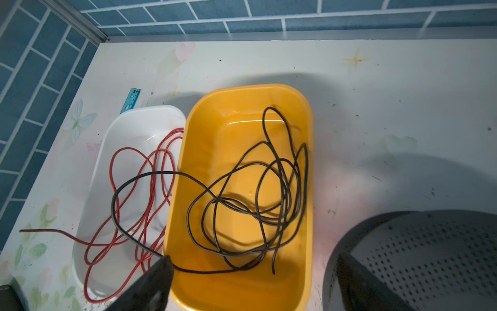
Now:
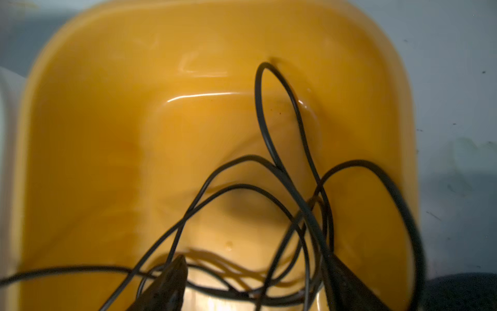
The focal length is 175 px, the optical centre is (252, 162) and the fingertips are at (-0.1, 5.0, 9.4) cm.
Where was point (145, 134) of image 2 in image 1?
[216, 138]
